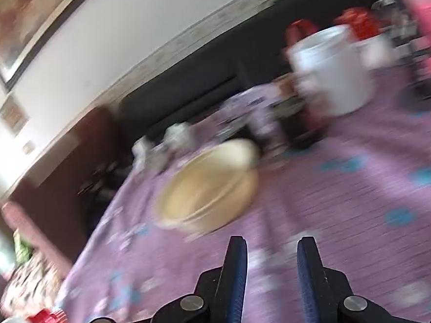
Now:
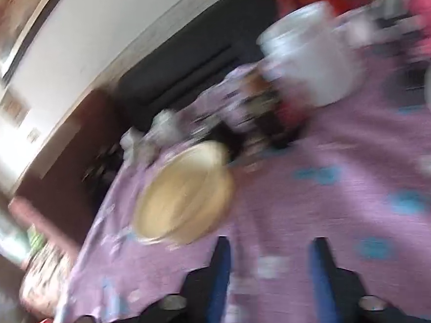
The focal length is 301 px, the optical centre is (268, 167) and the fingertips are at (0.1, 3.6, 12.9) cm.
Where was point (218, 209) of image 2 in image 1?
[244, 198]
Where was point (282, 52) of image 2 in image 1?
[307, 63]
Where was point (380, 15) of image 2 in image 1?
[396, 35]
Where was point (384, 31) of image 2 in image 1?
[398, 49]
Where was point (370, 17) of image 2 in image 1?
[387, 37]
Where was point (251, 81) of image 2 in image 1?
[280, 86]
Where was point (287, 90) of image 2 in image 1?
[310, 98]
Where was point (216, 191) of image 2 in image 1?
[242, 184]
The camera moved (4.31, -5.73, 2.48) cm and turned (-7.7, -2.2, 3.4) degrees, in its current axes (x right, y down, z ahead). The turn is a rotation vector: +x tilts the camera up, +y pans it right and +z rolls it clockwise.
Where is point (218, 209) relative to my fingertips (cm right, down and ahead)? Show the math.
Match in image 1: (244, 198)
Lens distortion: small
Corrected for the turn = (244, 198) rotated by (7.7, 2.2, -3.4) degrees = (256, 158)
Parallax in y = 158 − 209 = -51 px
Pixels from centre = 158 − 167 = -9 px
Depth = (focal length × move down − pixels from centre × move ahead) ÷ parallax = (301 × (-5.73) − (-9) × 2.48) ÷ (-51) = (-1724.73 − (-22.32)) ÷ (-51) = -1702.41 ÷ (-51) = 33.4 cm
Right of the camera = (x − centre x) × depth ÷ focal length = (218 − 268) × 33.4 ÷ 301 = -5.5 cm
Down from the camera = (y − centre y) × depth ÷ focal length = (209 − 167) × 33.4 ÷ 301 = 4.7 cm
From the fingertips = (right, down, depth) − fingertips = (-5.5, 4.7, 33.4) − (0.1, 3.6, 12.9) = (-5.6, 1.1, 20.5) cm
If I closed now, would that point be between the fingertips? no
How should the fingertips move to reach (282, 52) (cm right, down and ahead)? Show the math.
Match in image 1: (307, 63)
Lens distortion: small
Corrected for the turn = (307, 63) rotated by (7.7, 2.2, -3.4) degrees = (314, 12)
Parallax in y = 12 − 52 = -40 px
Pixels from centre = 12 − 167 = -155 px
Depth = (focal length × move down − pixels from centre × move ahead) ÷ parallax = (301 × (-5.73) − (-155) × 2.48) ÷ (-40) = (-1724.73 − (-384.4)) ÷ (-40) = -1340.33 ÷ (-40) = 33.5 cm
Right of the camera ≈ 1.6 cm
Down from the camera ≈ -13.5 cm
From the fingertips = (right, down, depth) − fingertips = (1.6, -13.5, 33.5) − (0.1, 3.6, 12.9) = (1.5, -17.1, 20.6) cm
If I closed now, would that point be between the fingertips? no
